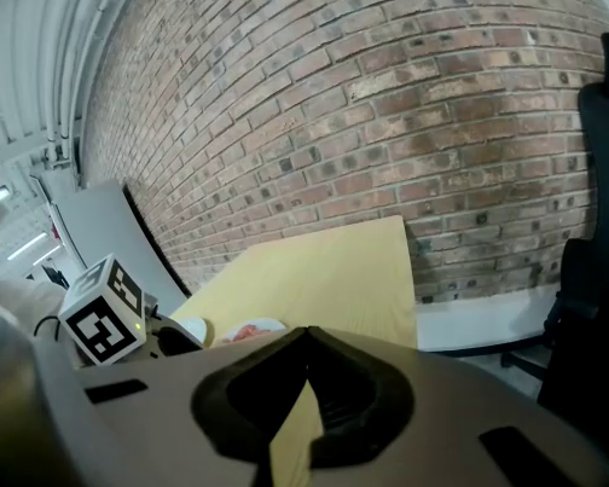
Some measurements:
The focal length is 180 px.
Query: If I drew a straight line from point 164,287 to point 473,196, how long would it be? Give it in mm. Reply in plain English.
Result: Taking depth into account, point 164,287 and point 473,196 are 1879 mm apart.
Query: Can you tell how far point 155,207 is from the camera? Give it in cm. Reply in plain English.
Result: Measured from the camera, point 155,207 is 100.8 cm away.
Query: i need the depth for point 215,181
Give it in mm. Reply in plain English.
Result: Relative to the camera, point 215,181 sits at a depth of 694 mm.
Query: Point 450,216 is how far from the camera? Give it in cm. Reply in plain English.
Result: The depth of point 450,216 is 43.5 cm.
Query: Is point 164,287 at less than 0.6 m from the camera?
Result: no
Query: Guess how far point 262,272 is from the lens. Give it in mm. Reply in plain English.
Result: Measured from the camera, point 262,272 is 499 mm away.
